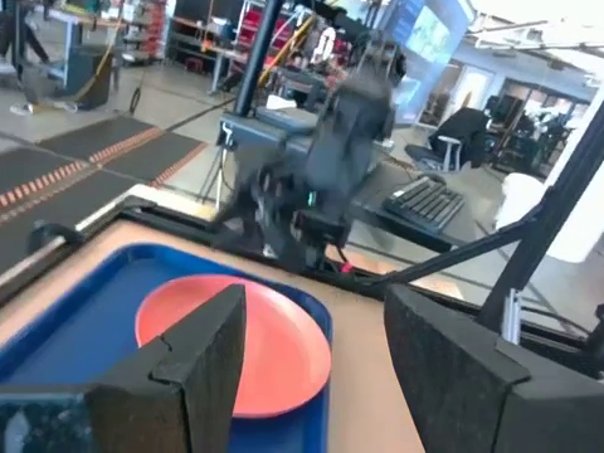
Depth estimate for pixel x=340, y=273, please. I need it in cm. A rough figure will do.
Maybe 90 cm.

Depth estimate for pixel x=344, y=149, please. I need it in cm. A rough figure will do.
Maybe 47 cm.

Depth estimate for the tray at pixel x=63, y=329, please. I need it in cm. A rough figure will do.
Maybe 52 cm.

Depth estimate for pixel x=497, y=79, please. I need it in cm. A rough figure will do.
Maybe 582 cm.

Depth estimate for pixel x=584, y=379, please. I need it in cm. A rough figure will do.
Maybe 6 cm.

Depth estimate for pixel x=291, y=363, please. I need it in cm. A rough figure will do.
Maybe 58 cm.

